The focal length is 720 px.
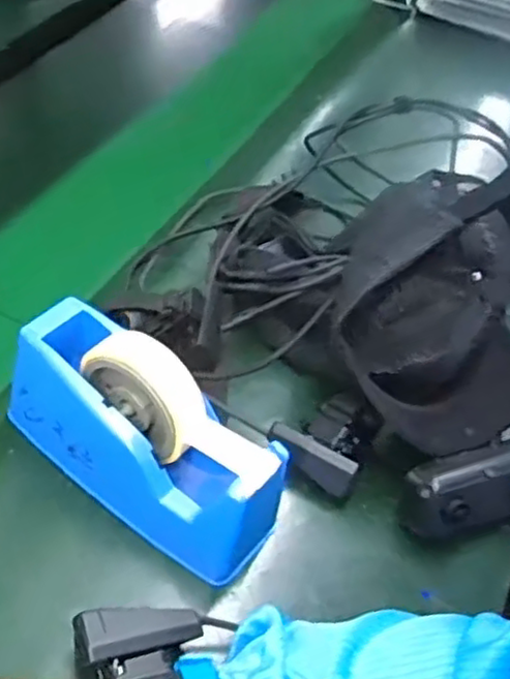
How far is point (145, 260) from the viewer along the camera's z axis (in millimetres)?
668

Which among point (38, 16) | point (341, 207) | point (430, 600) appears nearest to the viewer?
point (430, 600)

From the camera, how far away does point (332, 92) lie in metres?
0.95

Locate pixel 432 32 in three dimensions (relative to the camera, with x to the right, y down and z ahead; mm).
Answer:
(252, -439, 1134)

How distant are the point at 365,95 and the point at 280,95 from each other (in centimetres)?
13.2

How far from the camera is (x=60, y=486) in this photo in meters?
0.49

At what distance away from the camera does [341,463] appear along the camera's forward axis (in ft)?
1.67

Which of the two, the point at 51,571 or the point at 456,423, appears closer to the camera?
the point at 51,571

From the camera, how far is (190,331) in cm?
56.7

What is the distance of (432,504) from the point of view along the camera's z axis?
0.50 m

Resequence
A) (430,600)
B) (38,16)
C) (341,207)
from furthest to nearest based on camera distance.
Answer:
(38,16) > (341,207) > (430,600)

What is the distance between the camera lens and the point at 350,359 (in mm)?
518

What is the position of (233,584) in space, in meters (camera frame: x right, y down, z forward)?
(-0.015, 0.164, 0.468)

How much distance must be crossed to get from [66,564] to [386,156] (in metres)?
0.52

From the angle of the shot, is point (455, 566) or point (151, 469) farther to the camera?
point (455, 566)

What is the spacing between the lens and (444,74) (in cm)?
115.7

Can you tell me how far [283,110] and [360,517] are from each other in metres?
0.57

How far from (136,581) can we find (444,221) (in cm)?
33.4

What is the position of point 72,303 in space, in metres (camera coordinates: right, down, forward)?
(-0.124, -0.024, 0.486)

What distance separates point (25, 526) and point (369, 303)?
1.002ft

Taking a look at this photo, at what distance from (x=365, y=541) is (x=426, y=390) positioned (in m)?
0.12

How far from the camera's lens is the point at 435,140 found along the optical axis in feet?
2.38

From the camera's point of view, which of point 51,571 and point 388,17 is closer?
point 51,571
